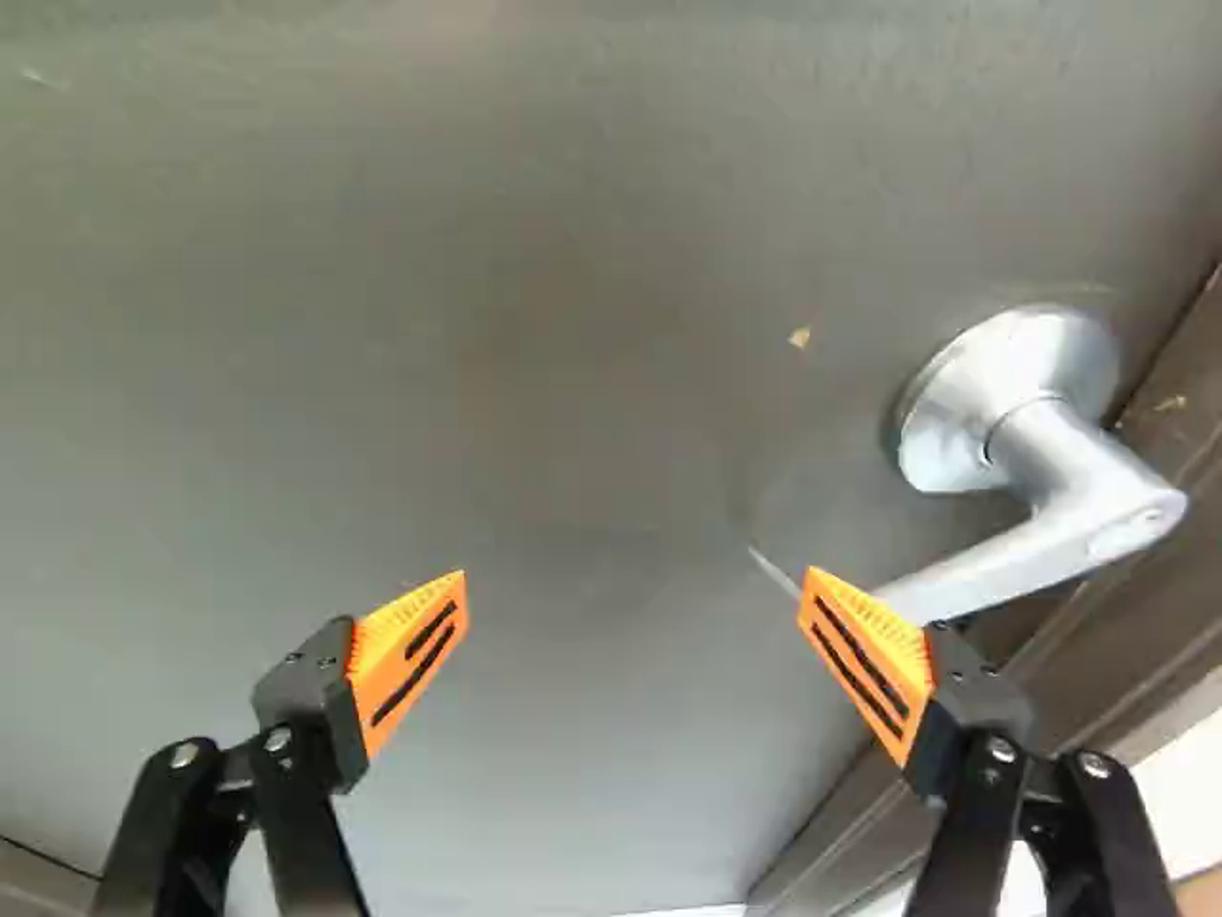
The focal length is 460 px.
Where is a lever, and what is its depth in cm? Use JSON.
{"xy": [1032, 556], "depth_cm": 14.1}
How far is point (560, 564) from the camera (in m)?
0.235
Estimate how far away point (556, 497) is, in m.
0.208
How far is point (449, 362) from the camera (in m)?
0.167
